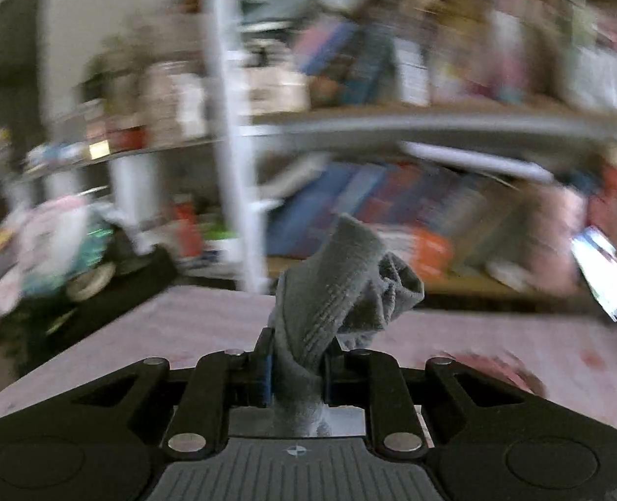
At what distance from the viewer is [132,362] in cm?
48.5

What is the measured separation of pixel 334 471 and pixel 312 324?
0.060 meters

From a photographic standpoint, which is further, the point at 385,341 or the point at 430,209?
the point at 430,209

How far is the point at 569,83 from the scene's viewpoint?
0.406 meters

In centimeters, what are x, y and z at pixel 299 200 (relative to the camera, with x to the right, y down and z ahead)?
(-1.8, -9.7, 71.3)

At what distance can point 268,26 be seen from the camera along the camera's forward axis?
0.560 m

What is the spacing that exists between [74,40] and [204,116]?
101.5 centimetres

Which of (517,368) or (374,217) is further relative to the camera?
(374,217)

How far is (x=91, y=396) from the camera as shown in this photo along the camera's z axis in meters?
0.064

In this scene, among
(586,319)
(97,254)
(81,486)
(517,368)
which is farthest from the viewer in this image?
(97,254)

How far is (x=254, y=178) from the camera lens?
73.0cm

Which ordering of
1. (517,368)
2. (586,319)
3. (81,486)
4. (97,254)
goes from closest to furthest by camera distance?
(81,486), (517,368), (586,319), (97,254)

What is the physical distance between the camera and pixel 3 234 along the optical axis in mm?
562

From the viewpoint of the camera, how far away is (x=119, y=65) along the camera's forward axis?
1.014 metres

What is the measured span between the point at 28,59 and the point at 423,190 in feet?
6.136

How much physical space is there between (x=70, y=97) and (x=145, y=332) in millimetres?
1170

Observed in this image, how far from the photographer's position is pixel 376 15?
1.760ft

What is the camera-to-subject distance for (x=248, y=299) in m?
0.678

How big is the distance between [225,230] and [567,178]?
0.701 m

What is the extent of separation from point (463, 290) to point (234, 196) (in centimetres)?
43.4

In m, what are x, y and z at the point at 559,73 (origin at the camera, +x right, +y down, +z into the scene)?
(0.406, -0.281, 0.435)

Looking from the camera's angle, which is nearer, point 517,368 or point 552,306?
point 517,368

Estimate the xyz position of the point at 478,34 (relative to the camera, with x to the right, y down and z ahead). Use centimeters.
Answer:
(28.7, -35.8, 48.7)
